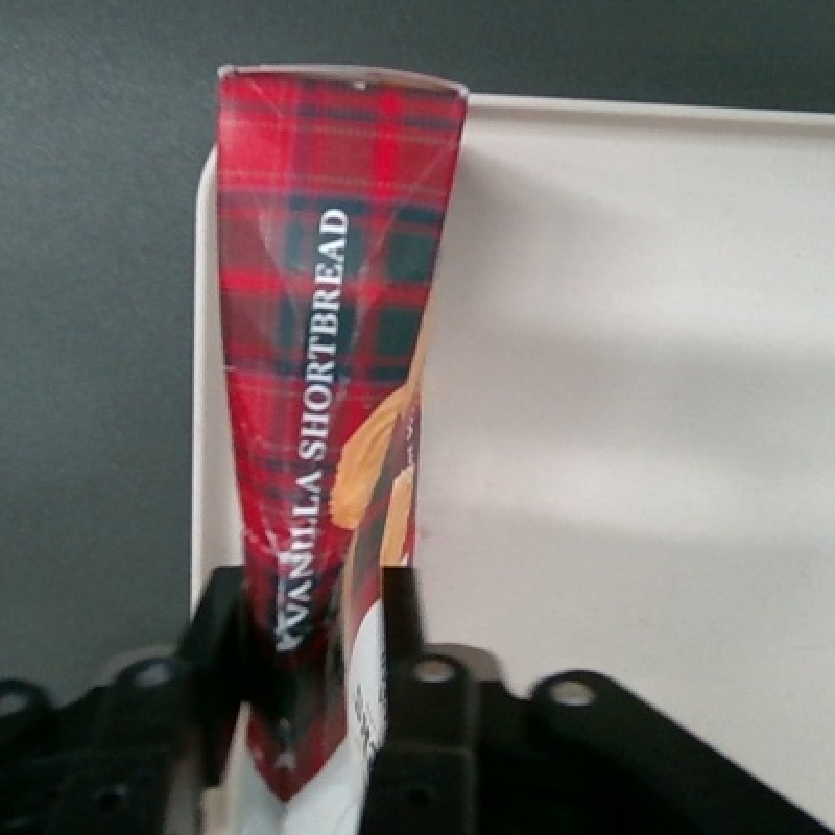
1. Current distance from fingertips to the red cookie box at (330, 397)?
About 5.5 centimeters.
